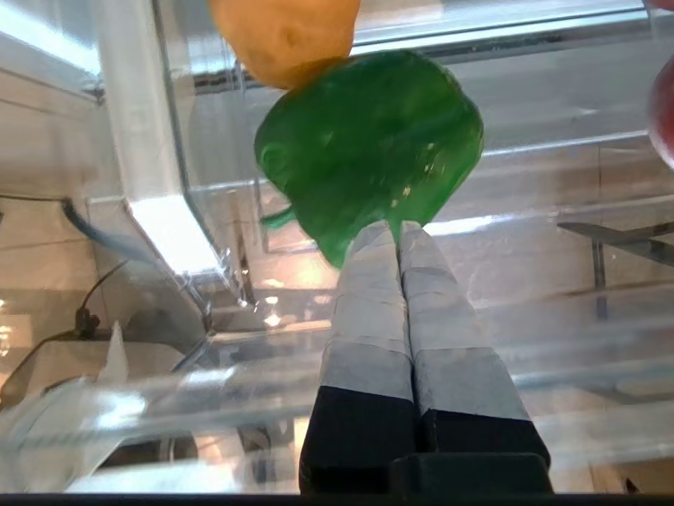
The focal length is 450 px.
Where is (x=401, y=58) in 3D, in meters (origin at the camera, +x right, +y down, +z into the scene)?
(0.025, -0.075, 0.176)

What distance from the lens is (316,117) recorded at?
17.1cm

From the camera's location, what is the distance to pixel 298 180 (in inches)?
6.92

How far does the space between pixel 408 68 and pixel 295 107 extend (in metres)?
0.046

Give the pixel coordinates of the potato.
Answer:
(285, 35)

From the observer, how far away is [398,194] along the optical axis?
17.1 cm

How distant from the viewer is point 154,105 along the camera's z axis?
0.180 m

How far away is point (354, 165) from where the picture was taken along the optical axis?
170 millimetres

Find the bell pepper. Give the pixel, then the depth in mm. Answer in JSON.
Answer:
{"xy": [372, 143], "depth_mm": 170}

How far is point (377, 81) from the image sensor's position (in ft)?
0.563

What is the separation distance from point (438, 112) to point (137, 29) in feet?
0.383

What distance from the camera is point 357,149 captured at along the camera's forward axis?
17.0 cm

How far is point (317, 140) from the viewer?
0.171 metres

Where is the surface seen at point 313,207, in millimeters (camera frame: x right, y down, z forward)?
(-9, -17, 177)

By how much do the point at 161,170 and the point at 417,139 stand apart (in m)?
0.102
